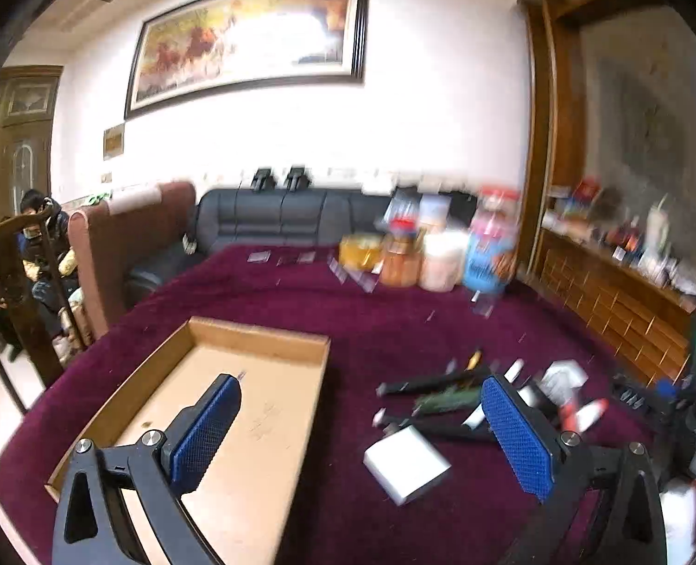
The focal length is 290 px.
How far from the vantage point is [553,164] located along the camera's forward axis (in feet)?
3.66

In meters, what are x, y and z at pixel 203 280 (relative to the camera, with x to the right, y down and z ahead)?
(-0.299, -0.007, 0.535)

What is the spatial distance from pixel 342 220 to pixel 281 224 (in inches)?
13.37

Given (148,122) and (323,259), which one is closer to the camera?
(323,259)

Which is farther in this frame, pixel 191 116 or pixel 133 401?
pixel 191 116

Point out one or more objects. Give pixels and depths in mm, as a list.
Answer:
- wooden tray (246, 348): 334 mm
- white charger block (405, 461): 192 mm
- sofa (274, 218): 1522 mm

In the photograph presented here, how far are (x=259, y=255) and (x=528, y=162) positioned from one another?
1.60 metres

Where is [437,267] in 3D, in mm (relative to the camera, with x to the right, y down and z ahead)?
(176, -31, 544)

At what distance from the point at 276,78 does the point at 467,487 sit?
2005mm

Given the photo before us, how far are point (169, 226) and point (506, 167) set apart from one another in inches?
85.33

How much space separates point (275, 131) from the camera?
5.147ft

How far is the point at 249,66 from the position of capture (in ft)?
4.54

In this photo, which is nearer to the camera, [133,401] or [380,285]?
[133,401]

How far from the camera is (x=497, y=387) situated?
0.09 m

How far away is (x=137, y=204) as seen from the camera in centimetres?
112.6

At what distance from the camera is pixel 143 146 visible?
5.094ft

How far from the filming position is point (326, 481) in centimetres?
19.0

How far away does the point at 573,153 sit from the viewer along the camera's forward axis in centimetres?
105.1
